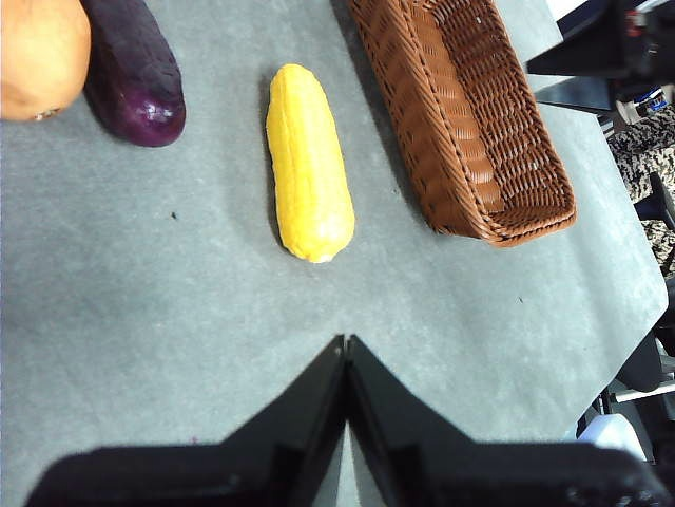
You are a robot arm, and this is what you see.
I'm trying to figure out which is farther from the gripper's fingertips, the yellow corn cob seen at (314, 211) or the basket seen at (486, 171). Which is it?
basket
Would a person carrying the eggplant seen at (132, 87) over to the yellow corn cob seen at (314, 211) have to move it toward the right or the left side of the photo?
right
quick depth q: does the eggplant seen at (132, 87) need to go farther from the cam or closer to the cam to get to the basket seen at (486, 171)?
farther
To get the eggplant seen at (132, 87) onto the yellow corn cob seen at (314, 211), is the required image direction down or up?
down
